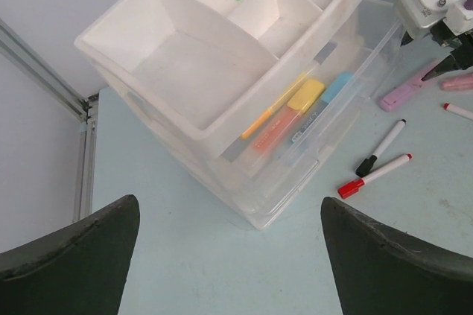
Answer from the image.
For the fingertips to be even with the white organiser located at (200, 50), the arm must advance 22 cm.
From the hand's current position, the white organiser located at (200, 50) is to the left.
